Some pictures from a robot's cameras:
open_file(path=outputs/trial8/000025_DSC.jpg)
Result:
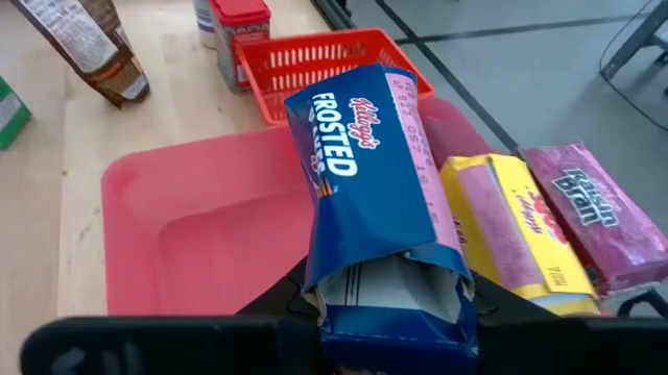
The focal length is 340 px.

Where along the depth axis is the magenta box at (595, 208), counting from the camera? 0.14 m
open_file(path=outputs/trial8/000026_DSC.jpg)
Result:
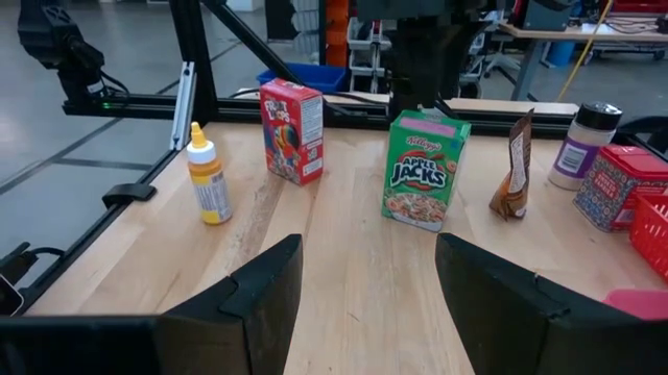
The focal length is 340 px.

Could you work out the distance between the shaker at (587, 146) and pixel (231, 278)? 0.49 m
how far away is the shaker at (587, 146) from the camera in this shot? 0.42 m
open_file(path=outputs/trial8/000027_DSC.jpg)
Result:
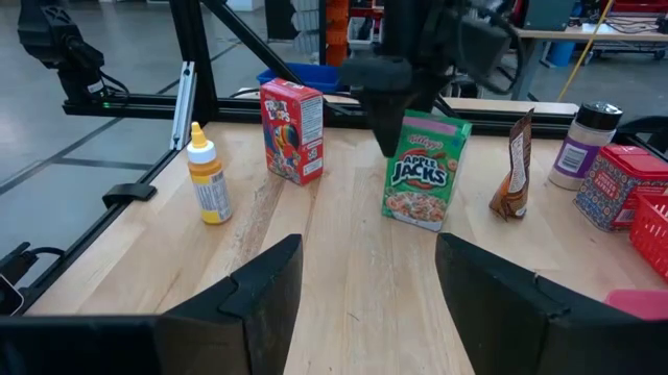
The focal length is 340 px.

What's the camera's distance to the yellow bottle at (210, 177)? 0.36 m
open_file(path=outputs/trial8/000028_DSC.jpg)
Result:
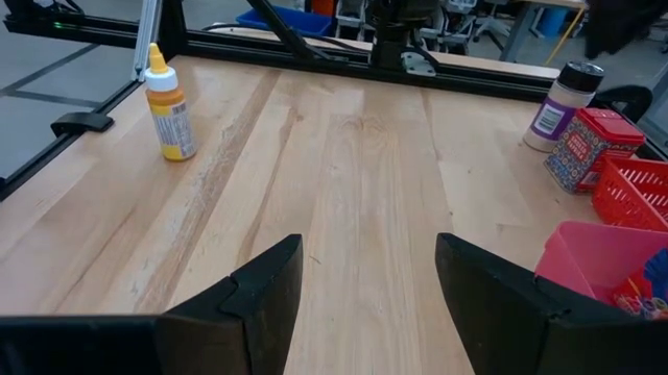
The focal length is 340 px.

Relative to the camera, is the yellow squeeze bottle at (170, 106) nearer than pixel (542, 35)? Yes
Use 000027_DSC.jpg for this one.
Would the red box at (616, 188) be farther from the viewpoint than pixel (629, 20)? No
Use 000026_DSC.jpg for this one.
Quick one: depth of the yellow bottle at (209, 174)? 0.35 m
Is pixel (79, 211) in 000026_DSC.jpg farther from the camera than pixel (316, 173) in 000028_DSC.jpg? Yes
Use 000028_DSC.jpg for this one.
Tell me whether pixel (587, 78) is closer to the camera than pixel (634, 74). Yes
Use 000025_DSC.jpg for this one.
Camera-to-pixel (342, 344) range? 0.06 m
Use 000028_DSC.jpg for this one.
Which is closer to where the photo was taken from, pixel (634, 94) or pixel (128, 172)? Pixel (128, 172)
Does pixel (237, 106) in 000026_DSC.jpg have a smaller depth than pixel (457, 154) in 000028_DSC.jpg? No
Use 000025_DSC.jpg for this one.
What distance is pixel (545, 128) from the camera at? 1.74 m
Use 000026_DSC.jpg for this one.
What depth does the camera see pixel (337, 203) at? 0.43 m
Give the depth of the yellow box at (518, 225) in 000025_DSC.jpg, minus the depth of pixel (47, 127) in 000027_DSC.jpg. -2.34 m
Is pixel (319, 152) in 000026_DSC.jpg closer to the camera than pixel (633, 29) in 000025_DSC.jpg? Yes
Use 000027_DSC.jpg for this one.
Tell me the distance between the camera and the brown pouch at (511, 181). 0.37 m
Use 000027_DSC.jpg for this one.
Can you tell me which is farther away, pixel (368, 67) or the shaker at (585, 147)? The shaker at (585, 147)
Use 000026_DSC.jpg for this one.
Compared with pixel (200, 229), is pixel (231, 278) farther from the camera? No
